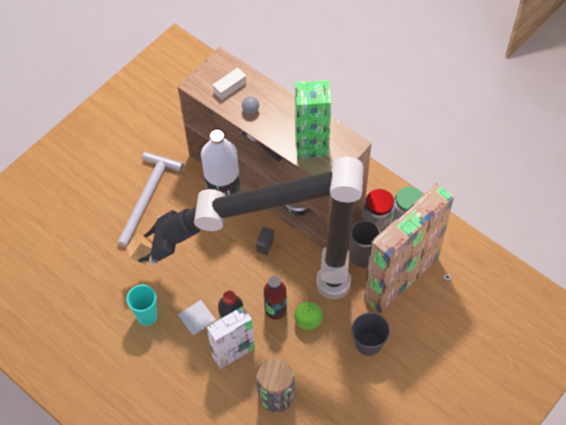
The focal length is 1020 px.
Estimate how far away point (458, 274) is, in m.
2.59
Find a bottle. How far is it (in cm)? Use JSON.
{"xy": [275, 298], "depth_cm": 243.3}
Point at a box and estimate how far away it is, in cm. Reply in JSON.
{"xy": [312, 119], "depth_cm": 226.4}
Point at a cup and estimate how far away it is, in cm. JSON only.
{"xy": [143, 304], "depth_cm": 252.9}
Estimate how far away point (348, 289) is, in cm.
255.0
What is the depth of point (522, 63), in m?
3.83
